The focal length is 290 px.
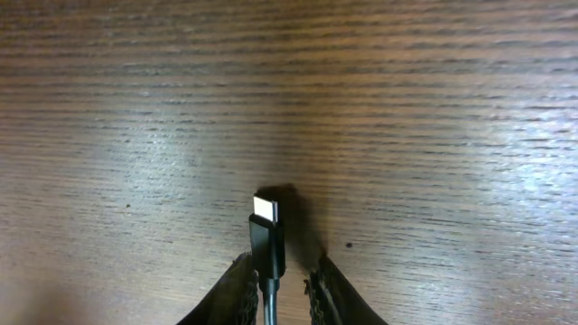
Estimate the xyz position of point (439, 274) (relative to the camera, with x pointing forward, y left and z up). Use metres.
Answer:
(0.090, -0.047, -0.035)

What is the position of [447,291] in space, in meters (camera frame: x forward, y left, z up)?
(0.093, -0.052, -0.042)

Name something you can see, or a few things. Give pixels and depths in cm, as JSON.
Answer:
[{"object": "counter", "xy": [433, 108], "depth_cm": 6.2}, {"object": "charger", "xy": [268, 238], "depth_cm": 8.4}]

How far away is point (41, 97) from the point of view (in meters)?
0.08

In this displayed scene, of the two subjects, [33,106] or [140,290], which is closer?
[33,106]

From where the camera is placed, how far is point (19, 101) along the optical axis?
0.08m

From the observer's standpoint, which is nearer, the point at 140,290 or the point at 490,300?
the point at 490,300

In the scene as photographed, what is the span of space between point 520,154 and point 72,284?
18.8 centimetres

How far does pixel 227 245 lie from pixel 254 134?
47 millimetres

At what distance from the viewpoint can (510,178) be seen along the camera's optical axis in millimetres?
67

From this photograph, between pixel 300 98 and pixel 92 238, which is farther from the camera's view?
pixel 92 238

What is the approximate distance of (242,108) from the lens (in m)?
0.07

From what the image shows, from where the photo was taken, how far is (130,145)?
0.08m

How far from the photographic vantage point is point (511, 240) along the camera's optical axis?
3.04 inches

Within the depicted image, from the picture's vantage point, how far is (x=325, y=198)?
81 millimetres

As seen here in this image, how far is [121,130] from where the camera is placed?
8.2cm

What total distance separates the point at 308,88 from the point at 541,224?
68 millimetres

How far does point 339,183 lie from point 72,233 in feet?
0.36
